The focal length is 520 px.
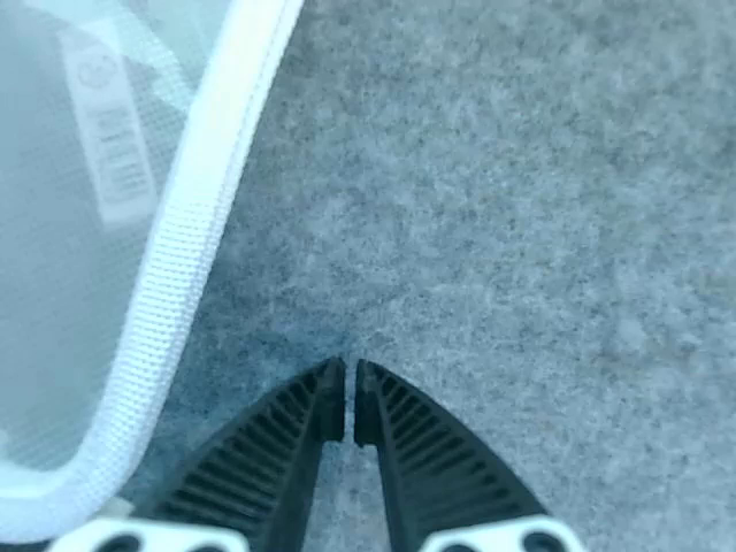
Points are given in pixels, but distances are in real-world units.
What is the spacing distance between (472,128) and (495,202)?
0.023 meters

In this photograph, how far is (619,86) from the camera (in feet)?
0.483

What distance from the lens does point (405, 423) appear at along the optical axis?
4.07 inches

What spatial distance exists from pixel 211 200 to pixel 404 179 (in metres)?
0.064

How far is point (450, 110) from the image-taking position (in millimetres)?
148

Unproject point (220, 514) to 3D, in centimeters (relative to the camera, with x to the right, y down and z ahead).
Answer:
(-2.5, 3.7, 8.1)

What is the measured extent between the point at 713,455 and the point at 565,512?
40 millimetres

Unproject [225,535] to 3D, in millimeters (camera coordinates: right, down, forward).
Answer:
(-23, 38, 76)

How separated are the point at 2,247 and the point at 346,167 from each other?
0.092 metres

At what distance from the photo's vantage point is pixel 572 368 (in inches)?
5.30

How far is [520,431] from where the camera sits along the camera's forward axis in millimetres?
132

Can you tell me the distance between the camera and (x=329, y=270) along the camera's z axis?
141 mm

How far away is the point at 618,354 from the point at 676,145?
6.1 cm

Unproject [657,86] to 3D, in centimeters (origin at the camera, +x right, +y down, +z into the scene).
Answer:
(7.8, -5.4, 14.7)

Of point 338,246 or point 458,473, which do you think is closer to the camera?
point 458,473

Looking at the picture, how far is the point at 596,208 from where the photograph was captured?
0.141m

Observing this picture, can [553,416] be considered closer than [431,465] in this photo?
No

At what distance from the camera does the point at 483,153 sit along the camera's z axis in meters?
0.145

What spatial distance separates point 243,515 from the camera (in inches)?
3.20

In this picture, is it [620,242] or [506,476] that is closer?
[506,476]

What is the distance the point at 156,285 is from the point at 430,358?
0.071m
